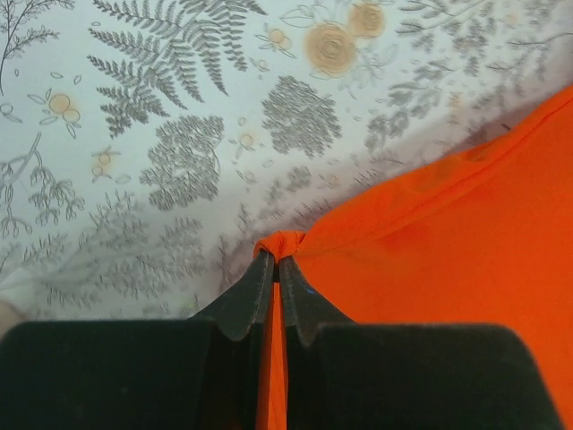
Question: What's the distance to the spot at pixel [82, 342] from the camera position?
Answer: Approximately 0.03 m

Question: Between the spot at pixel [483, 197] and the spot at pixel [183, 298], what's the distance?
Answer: Approximately 0.23 m

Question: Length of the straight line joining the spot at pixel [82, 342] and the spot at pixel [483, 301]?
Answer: Approximately 0.28 m

